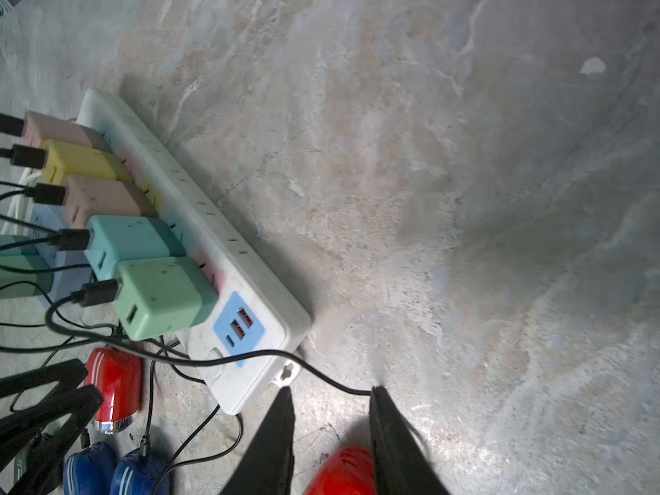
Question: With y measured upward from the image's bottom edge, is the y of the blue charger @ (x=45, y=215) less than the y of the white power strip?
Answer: no

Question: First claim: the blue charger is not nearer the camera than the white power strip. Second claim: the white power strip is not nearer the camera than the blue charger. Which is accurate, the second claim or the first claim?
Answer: the first claim

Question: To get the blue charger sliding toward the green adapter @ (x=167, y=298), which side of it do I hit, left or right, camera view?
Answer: left

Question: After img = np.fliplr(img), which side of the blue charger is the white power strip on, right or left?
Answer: left

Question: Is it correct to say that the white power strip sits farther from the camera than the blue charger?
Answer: no

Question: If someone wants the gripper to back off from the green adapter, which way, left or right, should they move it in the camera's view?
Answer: right

